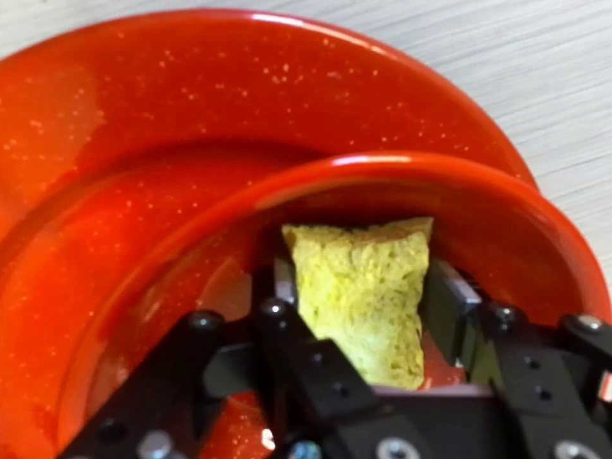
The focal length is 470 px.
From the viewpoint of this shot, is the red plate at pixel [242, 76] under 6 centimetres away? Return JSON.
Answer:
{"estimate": false}
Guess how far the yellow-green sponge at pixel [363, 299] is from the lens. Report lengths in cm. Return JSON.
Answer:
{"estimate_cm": 15.5}
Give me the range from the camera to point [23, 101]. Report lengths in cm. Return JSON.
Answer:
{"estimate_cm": 12.3}
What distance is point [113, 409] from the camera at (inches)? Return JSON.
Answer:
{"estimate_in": 3.4}
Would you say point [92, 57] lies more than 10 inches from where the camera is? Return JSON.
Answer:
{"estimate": false}
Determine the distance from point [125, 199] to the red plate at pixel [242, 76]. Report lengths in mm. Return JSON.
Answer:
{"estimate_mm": 54}
